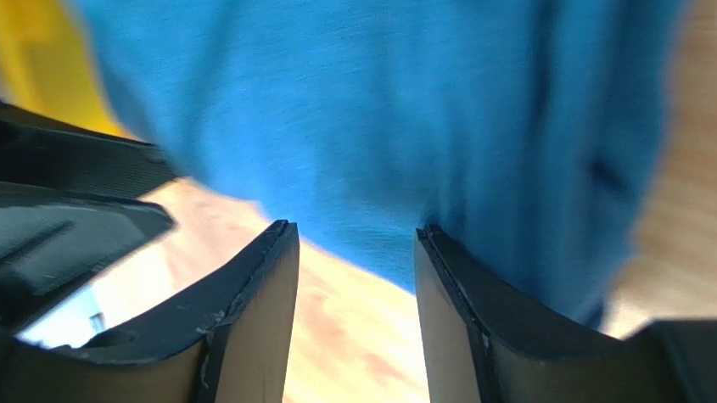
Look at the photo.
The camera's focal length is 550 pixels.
Relative to the yellow bin near (39, 43), is the cloth near (382, 30) on the left or the right in the image?
=> right
Camera-relative depth: does the yellow bin near (39, 43) move closer or farther to get to the cloth near (382, 30)?
=> closer
